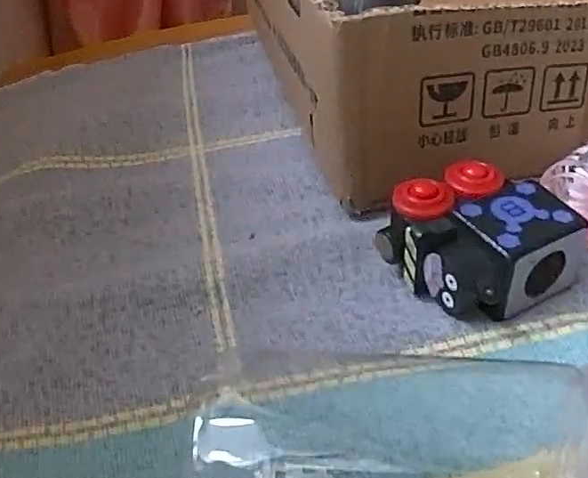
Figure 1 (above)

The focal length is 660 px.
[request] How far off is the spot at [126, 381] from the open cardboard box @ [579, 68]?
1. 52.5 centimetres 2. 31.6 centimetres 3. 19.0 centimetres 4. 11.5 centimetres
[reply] 3
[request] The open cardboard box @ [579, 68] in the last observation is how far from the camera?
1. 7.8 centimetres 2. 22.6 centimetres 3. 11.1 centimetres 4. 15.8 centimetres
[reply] 2
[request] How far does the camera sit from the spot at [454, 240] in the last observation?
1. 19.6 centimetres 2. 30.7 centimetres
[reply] 1
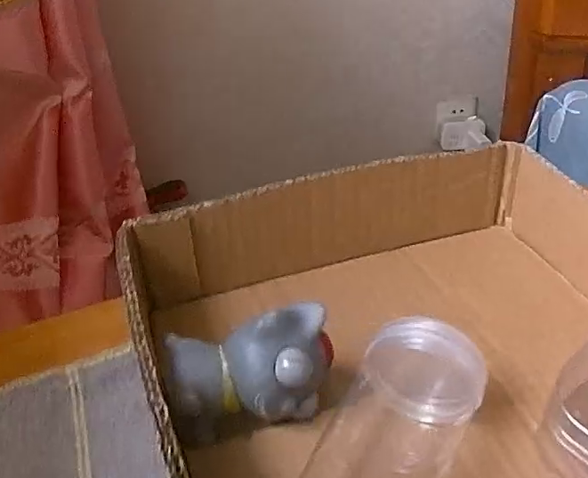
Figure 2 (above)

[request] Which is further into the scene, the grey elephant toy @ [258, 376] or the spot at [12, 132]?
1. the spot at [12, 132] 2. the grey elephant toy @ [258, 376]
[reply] 1
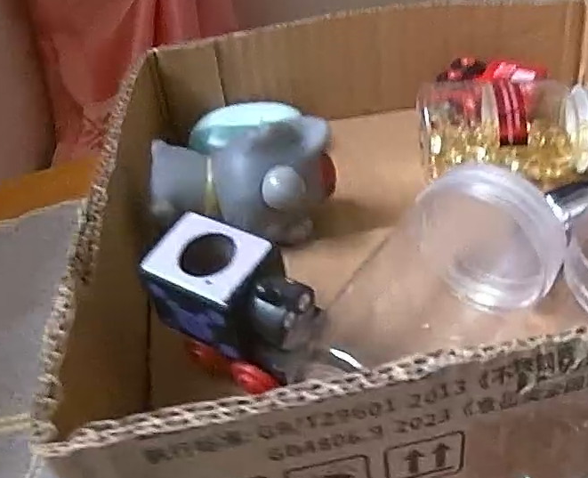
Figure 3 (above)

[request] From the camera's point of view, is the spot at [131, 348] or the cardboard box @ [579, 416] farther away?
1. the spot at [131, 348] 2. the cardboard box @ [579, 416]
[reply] 1
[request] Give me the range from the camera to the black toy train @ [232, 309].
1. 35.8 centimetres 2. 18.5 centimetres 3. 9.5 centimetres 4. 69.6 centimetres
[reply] 2
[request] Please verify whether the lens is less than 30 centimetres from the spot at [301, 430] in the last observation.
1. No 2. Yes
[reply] 2
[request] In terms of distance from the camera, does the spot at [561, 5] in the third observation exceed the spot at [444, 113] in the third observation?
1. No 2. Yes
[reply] 2
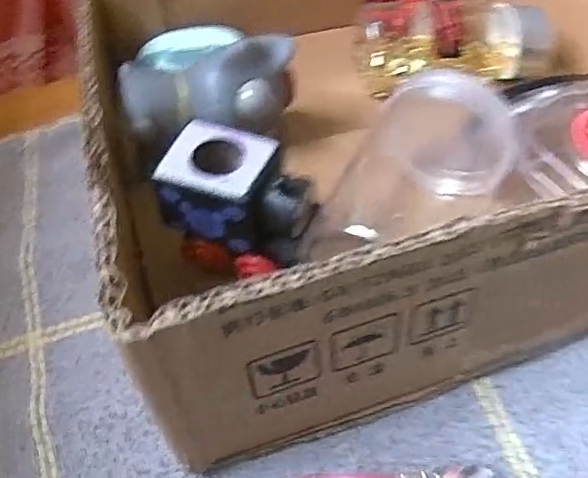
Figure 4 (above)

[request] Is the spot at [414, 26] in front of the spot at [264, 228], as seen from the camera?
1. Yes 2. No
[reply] 2
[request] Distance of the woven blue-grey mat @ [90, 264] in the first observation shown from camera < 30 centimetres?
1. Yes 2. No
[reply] 1
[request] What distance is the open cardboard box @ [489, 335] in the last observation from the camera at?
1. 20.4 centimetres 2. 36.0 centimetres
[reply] 1
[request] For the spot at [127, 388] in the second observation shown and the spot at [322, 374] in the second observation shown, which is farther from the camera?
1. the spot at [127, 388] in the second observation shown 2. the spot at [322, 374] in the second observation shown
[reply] 1
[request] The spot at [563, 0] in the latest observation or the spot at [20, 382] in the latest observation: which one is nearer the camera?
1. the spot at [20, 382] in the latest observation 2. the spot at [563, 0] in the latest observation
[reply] 1
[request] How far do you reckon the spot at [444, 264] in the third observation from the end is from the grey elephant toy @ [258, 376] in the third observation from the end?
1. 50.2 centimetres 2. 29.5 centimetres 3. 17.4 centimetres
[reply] 3
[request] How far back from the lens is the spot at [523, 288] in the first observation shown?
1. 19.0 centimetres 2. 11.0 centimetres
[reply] 1
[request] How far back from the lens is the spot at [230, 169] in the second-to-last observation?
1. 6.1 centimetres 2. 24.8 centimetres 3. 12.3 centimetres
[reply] 2
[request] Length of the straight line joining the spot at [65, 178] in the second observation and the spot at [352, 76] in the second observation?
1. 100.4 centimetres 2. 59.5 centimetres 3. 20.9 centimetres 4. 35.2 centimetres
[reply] 2
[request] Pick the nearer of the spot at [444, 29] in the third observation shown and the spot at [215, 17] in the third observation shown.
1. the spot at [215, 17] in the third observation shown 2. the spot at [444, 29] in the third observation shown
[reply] 2
